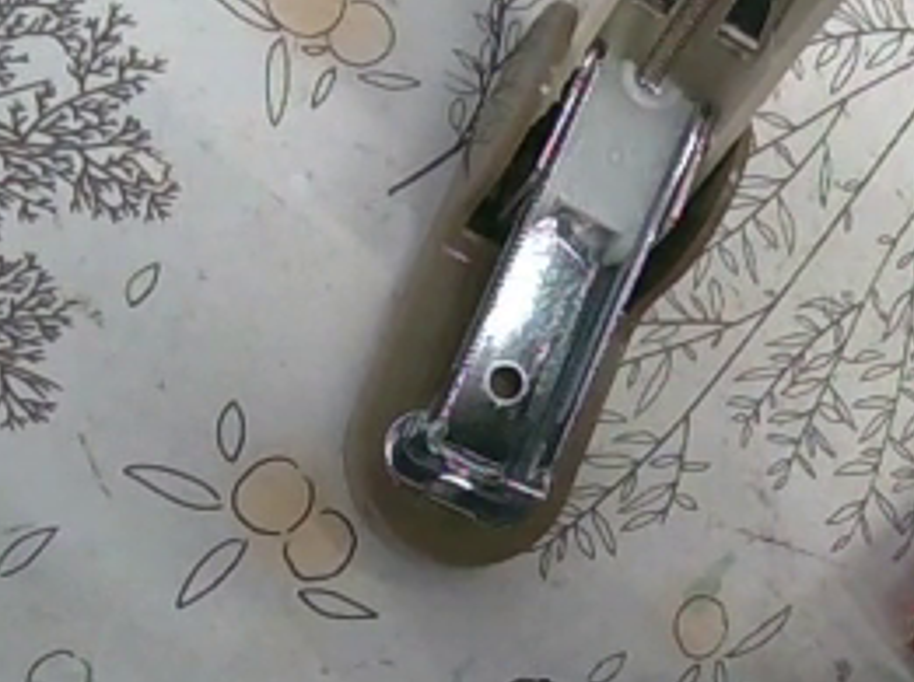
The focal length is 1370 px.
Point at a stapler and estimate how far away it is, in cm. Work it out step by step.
Pixel: (607, 152)
Edges: (543, 15), (752, 144)
Size in the image = sqrt((752 - 543)^2 + (144 - 15)^2) = 246 px
Physical size ≈ 2.9 cm
Depth = focal length * physical size / size in the image = 1370 * 2.9 / 246 = 16.2 cm
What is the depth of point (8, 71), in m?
0.151
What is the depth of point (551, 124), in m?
0.155
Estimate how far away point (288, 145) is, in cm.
16.3
